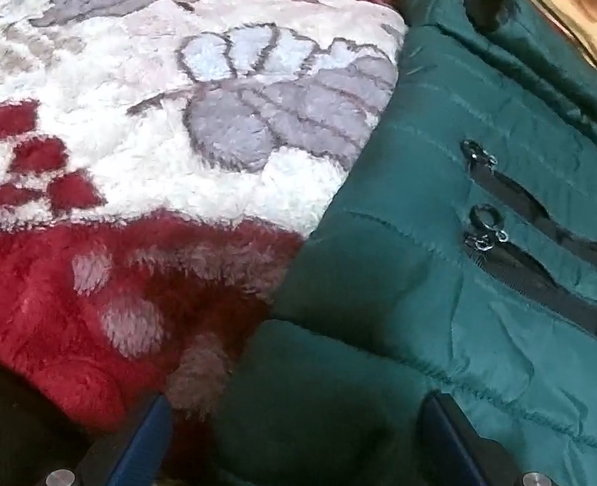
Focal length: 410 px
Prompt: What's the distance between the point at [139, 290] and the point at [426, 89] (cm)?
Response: 15.8

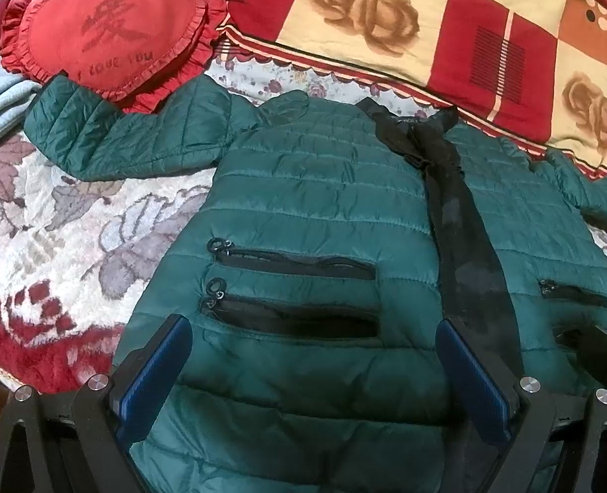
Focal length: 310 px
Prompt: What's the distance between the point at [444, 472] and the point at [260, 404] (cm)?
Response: 11.0

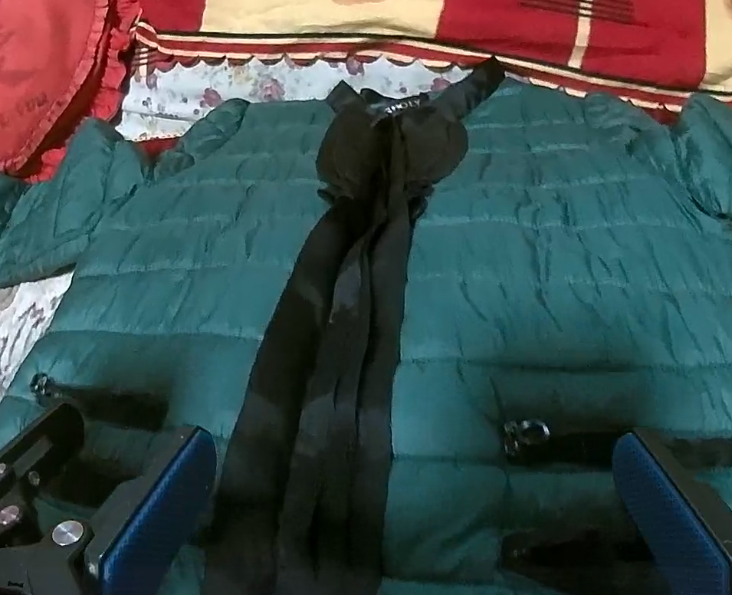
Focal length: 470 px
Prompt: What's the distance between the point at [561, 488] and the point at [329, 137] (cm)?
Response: 32.0

